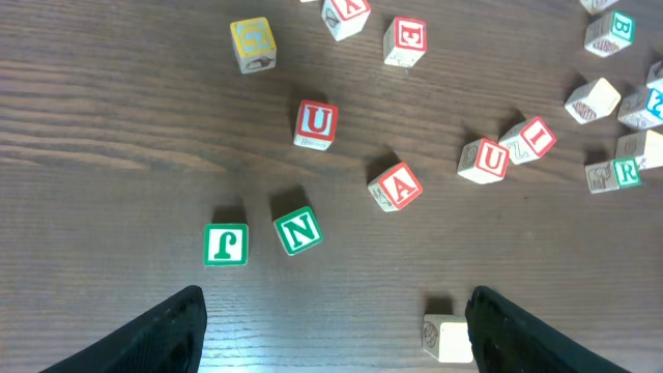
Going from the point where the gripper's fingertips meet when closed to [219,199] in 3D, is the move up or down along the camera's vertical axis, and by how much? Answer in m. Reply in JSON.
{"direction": "up", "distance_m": 0.024}

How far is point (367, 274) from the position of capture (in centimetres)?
29.3

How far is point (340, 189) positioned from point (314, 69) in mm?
112

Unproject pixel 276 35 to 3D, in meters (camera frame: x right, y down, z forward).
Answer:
(-0.053, -0.137, 0.304)

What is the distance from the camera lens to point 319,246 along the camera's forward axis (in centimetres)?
28.7

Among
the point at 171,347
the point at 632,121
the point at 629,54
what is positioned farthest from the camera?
the point at 629,54

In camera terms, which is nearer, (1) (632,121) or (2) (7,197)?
(2) (7,197)

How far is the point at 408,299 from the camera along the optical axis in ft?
0.975

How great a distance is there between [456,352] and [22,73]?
403 millimetres

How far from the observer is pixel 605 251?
1.141 ft

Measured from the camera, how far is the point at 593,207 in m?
0.352

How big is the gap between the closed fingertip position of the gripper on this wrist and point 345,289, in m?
0.199

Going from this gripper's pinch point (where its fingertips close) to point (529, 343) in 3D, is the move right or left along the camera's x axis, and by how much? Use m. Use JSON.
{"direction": "right", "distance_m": 0.040}

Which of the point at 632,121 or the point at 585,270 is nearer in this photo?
the point at 585,270

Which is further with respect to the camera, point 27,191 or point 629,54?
point 629,54

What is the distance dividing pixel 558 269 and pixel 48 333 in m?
0.440

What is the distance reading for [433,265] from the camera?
1.005 feet

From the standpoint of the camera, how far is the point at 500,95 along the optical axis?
0.346 metres

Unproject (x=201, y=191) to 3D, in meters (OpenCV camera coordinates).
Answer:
(-0.107, 0.003, 0.272)

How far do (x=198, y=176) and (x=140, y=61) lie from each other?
0.107 meters

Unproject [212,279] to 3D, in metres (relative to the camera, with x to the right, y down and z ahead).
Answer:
(-0.096, 0.073, 0.266)

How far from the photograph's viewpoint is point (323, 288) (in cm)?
28.3

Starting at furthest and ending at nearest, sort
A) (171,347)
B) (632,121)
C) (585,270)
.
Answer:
1. (632,121)
2. (585,270)
3. (171,347)

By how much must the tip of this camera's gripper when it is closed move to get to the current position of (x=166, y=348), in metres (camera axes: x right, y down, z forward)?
(-0.036, 0.002, -0.021)

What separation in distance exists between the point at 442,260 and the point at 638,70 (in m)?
0.339

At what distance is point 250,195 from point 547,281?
297 millimetres

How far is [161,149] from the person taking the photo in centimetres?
27.0
